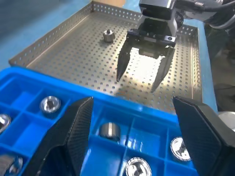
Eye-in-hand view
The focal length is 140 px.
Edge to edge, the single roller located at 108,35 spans 33 mm.
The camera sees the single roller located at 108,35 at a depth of 415 mm.
